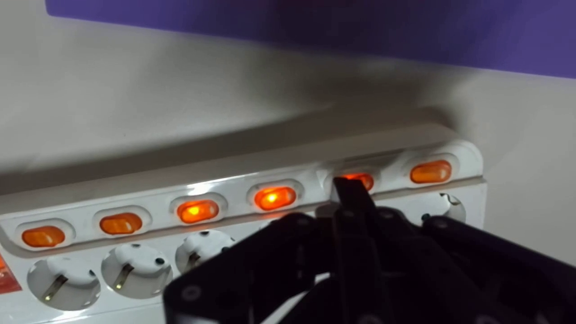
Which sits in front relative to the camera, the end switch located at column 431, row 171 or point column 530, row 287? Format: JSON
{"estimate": "point column 530, row 287"}
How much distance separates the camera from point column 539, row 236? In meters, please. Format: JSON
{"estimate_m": 0.249}
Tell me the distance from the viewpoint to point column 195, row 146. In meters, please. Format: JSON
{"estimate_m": 0.200}
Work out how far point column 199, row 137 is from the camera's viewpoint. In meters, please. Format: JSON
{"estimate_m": 0.198}
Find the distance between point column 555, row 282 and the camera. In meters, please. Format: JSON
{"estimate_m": 0.092}
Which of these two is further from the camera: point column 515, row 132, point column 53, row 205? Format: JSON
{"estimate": "point column 515, row 132"}
